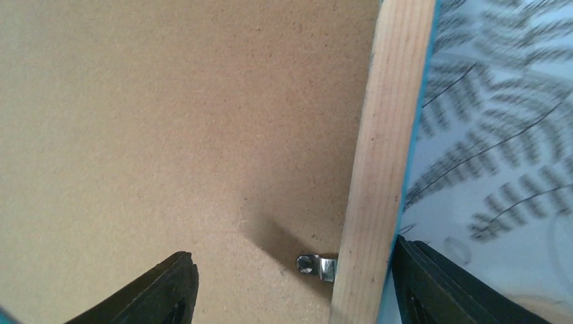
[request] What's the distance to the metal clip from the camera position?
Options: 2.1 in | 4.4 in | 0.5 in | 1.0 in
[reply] 4.4 in
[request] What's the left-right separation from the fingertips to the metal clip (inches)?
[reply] Right 0.3 in.
